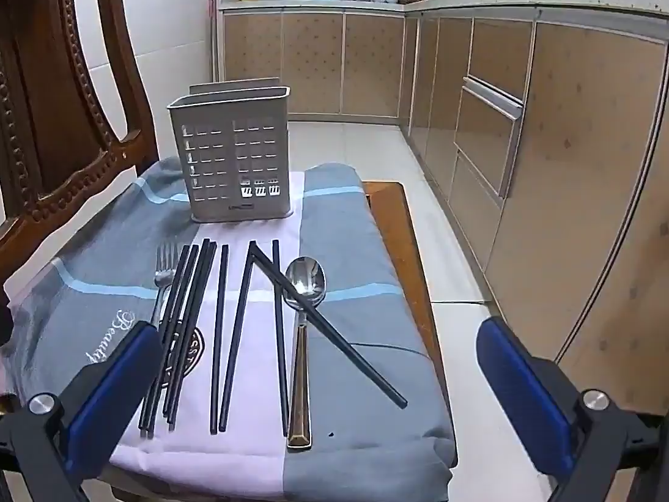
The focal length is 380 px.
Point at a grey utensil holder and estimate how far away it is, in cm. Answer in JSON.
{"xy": [229, 131], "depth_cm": 42.5}
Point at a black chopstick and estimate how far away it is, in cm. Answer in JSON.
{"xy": [257, 255], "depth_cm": 40.5}
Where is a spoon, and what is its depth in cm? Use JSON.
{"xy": [304, 272], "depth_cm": 35.9}
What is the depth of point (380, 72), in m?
2.25
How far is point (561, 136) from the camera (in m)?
0.60
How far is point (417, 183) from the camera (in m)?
1.63
